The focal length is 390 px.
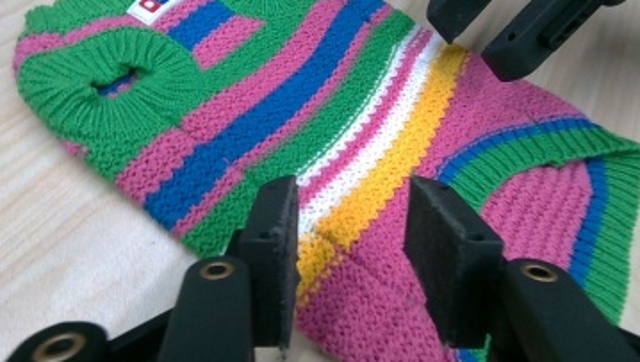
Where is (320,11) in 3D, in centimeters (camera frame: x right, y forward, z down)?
(0.0, 19.5, -8.5)

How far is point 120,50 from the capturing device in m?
0.17

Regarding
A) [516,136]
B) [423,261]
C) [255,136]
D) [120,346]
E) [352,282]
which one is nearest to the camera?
[120,346]

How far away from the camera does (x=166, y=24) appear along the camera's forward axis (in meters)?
0.18

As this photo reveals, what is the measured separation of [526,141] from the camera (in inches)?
6.91

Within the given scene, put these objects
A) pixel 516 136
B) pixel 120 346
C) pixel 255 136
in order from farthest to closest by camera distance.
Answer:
pixel 516 136, pixel 255 136, pixel 120 346

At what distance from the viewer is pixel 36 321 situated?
0.394 feet

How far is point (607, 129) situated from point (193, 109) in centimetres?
18.9

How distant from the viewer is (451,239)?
76 mm

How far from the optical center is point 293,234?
0.09 m

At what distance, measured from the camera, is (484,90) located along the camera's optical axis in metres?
0.19

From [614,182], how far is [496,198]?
0.06 meters

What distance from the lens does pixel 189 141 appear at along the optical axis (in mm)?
151

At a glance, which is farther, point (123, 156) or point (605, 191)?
point (605, 191)

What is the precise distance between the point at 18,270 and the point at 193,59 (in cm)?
10.6

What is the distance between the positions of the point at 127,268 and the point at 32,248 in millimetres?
32

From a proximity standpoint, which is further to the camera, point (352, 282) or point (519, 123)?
point (519, 123)

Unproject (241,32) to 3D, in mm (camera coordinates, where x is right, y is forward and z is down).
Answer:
(-38, 187, -71)

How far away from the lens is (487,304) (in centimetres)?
7.4

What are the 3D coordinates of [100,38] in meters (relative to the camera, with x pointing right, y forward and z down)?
(-0.096, 0.168, -0.062)

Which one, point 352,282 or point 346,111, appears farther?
point 346,111

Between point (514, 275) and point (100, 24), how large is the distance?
0.619 feet

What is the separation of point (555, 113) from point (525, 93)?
17 millimetres
